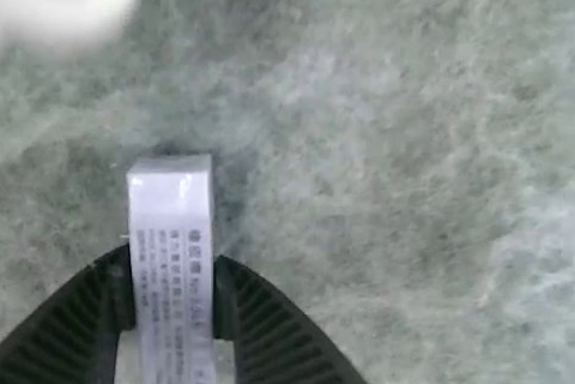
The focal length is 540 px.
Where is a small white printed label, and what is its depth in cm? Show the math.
Position in the image: (169, 209)
Edges: (135, 302), (210, 300)
Size in pixels = √((210 - 135)² + (302 - 300)²) = 75 px
True size ≈ 1.6 cm
Depth = focal length · true size / size in pixels = 540 · 1.6 / 75 = 11.5 cm
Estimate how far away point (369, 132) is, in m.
0.12
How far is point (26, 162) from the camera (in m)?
0.12
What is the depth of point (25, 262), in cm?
12.6
